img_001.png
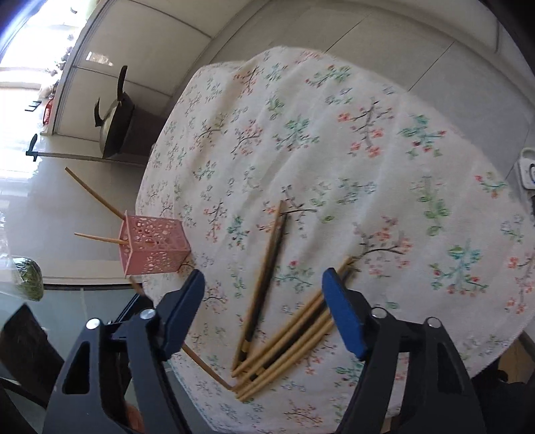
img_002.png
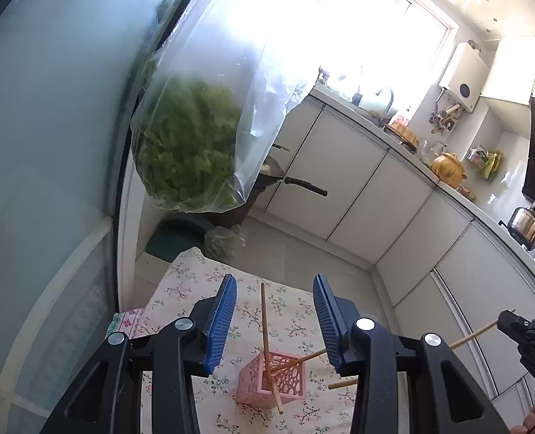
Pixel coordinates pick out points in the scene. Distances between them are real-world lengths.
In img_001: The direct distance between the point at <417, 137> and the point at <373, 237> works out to 0.094 m.
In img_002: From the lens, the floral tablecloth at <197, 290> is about 0.456 m away.
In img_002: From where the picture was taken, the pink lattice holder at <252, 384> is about 0.271 m away.
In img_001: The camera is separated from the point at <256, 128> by 0.239 m.
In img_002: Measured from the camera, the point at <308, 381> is 0.379 m away.
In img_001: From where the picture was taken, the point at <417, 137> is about 0.124 m away.
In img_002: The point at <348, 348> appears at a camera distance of 0.066 m.
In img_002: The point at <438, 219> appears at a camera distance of 1.007 m.
